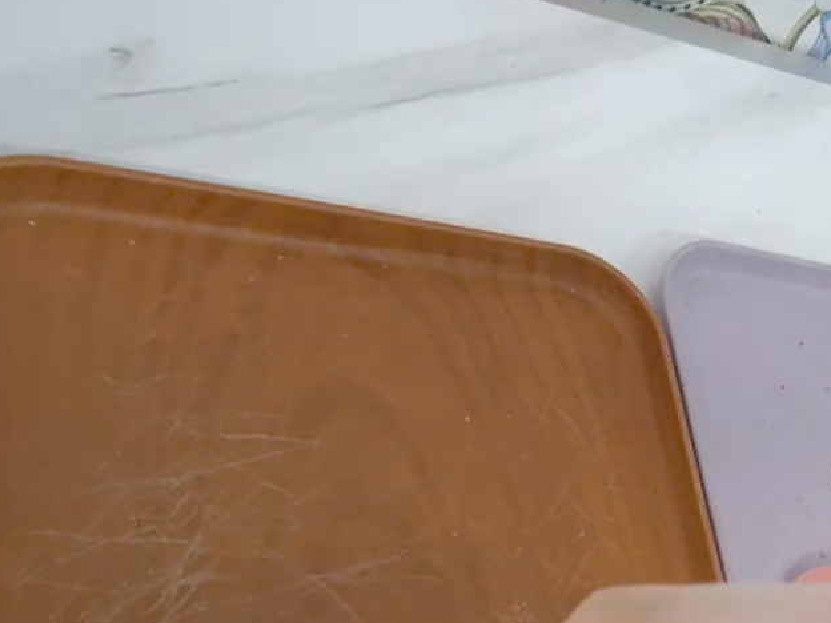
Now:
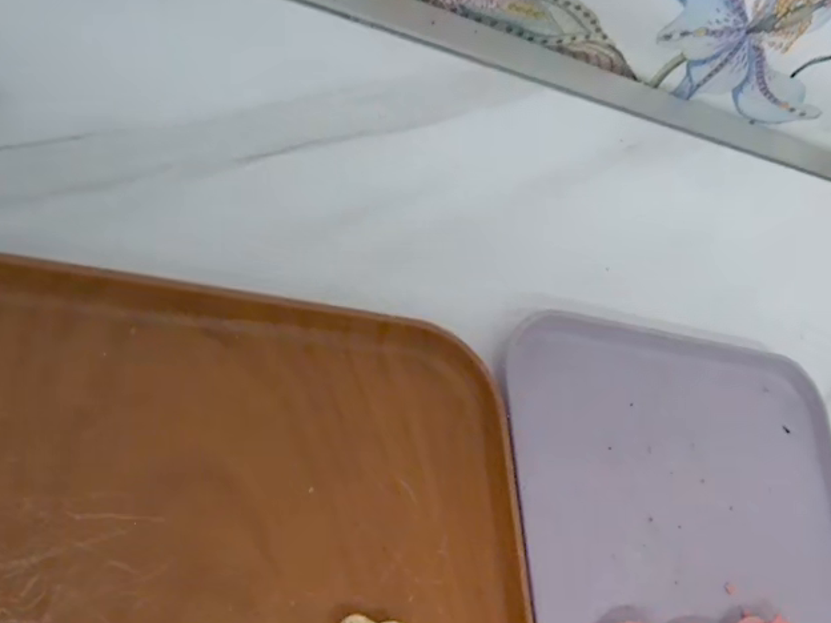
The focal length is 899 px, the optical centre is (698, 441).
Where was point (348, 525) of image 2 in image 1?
[508, 455]
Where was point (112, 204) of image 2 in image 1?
[255, 143]
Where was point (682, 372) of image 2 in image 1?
out of view
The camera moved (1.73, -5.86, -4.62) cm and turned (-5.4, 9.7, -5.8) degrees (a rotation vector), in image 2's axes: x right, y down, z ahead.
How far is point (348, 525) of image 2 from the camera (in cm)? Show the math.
Match in image 1: (508, 455)
Lens distortion: small
Without the rotation = (508, 455) rotated by (5.4, -9.7, 5.8) degrees = (344, 340)
Disparity in y = 340 − 525 = -185 px
Pixels from centre = 340 − 441 = -101 px
Depth = (focal length × move down − pixels from centre × move ahead) / disparity = (899 × (-5.86) − (-101) × (-4.62)) / (-185) = (-5268.14 − 466.62) / (-185) = -5734.76 / (-185) = 31.0 cm
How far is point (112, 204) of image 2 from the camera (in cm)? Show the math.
Match in image 1: (255, 143)
Lens distortion: small, but non-square pixels can throw off triangulation
Depth ≈ 30.1 cm
